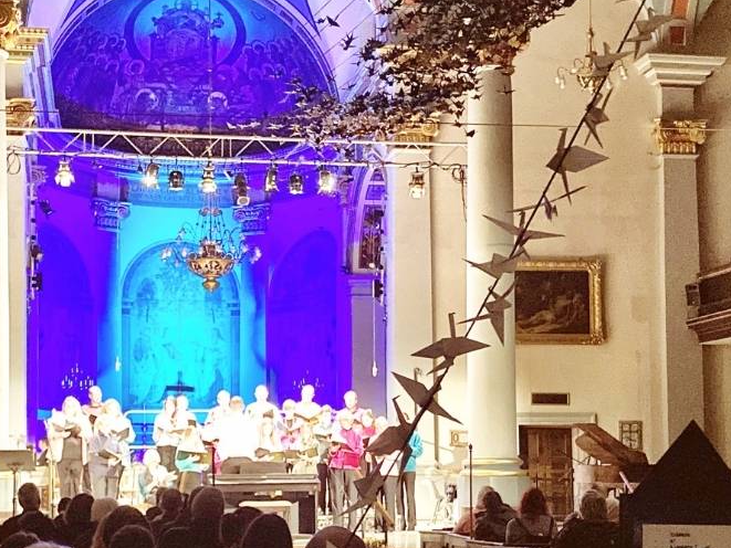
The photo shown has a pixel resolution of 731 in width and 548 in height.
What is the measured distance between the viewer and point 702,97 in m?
22.6

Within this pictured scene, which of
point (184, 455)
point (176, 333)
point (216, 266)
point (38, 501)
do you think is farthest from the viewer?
point (176, 333)

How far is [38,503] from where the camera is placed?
10.4 m

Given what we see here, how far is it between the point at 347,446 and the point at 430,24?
1667 cm

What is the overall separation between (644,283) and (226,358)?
44.1ft

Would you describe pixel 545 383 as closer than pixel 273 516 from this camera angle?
No

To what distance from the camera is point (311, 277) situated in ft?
111

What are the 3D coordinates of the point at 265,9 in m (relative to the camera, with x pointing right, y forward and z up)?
(-1.99, 32.41, 5.28)

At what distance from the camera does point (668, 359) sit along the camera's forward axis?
72.4ft

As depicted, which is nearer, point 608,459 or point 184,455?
point 608,459

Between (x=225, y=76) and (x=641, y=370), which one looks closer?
(x=641, y=370)

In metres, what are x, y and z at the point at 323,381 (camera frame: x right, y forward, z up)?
(-0.86, 33.17, -2.19)

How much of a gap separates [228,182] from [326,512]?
14.9m

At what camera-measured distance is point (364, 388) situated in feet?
104

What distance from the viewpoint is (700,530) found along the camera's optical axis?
2397 millimetres

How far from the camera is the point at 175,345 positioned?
33769 mm

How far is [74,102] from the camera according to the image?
31841mm

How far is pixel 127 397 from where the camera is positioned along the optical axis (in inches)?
1297

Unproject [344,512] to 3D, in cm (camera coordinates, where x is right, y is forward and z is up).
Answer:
(-2, 151, -22)

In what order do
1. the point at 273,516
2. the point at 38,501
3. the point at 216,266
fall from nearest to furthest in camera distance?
the point at 273,516 → the point at 38,501 → the point at 216,266

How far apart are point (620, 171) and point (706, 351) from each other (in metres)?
2.69

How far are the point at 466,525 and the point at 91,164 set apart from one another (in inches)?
812

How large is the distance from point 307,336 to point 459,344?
105ft
